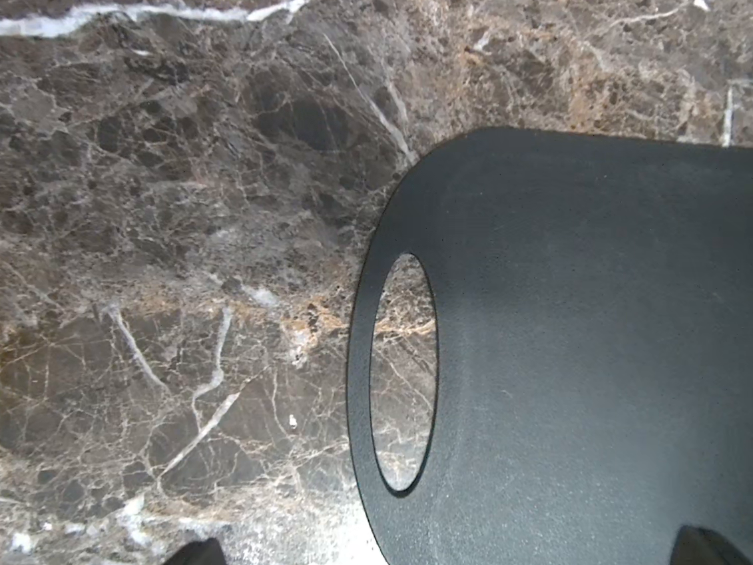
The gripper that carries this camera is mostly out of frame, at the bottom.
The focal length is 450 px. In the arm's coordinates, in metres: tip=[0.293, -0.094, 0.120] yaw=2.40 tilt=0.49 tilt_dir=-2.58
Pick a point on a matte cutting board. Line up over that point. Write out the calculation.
Matte cutting board: at (652, 282)
Where the gripper would land: (401, 426)
Offset right in the picture: about 0.122 m
Offset up in the picture: about 0.061 m
Picture right, in the arm's axes = (cos(yaw), sin(yaw)) = (cos(2.40), sin(2.40)) = (-0.737, 0.675)
Picture up, in the arm's axes = (-sin(yaw), cos(yaw)) = (-0.675, -0.737)
Move = offset right * picture right + offset up * picture up = 0.122 * (-0.737, 0.675) + 0.061 * (-0.675, -0.737) = (-0.131, 0.037) m
New position = tip + move = (0.293, -0.094) + (-0.131, 0.037) = (0.162, -0.057) m
Length of the move = sqrt((-0.131)^2 + 0.037^2) = 0.136 m
Already lined up (within 0.02 m)? 0.136 >= 0.02, so no
